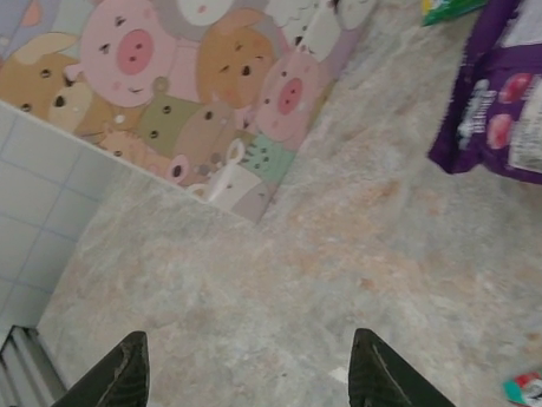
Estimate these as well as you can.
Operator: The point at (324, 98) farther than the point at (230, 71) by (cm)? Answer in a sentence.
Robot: The distance from the camera to the point at (324, 98) minus the distance to the point at (230, 71) comes out to 6.5 centimeters.
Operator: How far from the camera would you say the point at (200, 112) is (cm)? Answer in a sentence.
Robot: The scene depth at the point at (200, 112) is 30.4 centimeters.
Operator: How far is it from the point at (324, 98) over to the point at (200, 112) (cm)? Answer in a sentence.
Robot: A straight line from the point at (324, 98) to the point at (200, 112) would be 11.4 centimeters long.
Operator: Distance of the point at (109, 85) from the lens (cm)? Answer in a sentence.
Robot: From where the picture was taken, the point at (109, 85) is about 26.2 centimeters away.
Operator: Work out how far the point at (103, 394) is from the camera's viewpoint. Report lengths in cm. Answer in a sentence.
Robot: The point at (103, 394) appears at a camera distance of 6.7 centimeters.
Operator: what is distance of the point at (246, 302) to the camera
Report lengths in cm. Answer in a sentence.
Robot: As far as I can tell, the point at (246, 302) is 34.9 centimeters from the camera.
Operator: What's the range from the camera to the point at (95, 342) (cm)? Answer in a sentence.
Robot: In camera coordinates, the point at (95, 342) has a depth of 46.6 centimeters.
